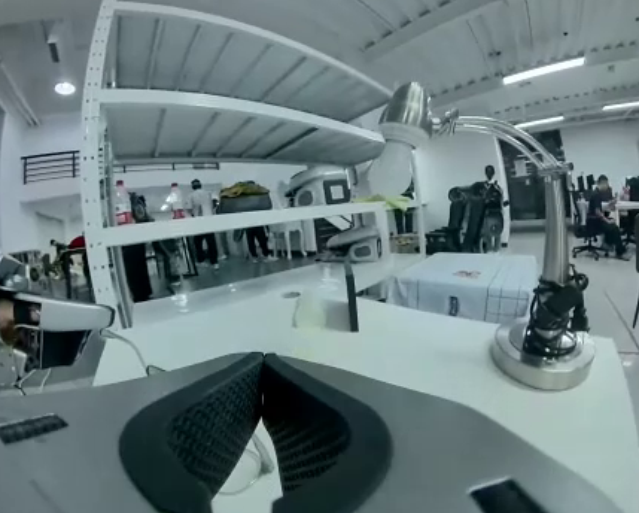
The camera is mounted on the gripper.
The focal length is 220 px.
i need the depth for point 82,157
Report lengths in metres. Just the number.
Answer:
0.34
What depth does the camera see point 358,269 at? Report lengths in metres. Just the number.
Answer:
1.47
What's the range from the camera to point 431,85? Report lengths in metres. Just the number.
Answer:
3.05
